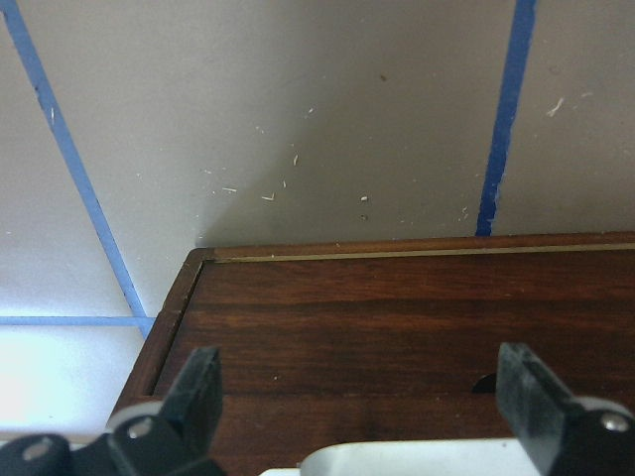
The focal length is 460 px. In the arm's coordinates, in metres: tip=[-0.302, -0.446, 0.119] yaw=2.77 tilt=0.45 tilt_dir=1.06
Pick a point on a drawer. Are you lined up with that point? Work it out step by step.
Drawer: at (397, 317)
Spot straight below the gripper: (363, 170)
Offset right in the image ~ 0.019 m
Offset up in the image ~ -0.049 m
Image right, in the arm's axes = (cos(yaw), sin(yaw)) = (cos(2.77), sin(2.77)) = (-0.932, 0.363)
Image up, in the arm's axes = (-sin(yaw), cos(yaw)) = (-0.363, -0.932)
Move = offset right * image right + offset up * image up = 0.019 * (-0.932, 0.363) + (-0.049) * (-0.363, -0.932) = (0.000, 0.053) m
Target = tip + move = (-0.302, -0.446) + (0.000, 0.053) = (-0.302, -0.393) m
Length of the move = sqrt(0.000**2 + 0.053**2) = 0.053 m
Lined up (within 0.02 m)? 0.053 >= 0.02, so no
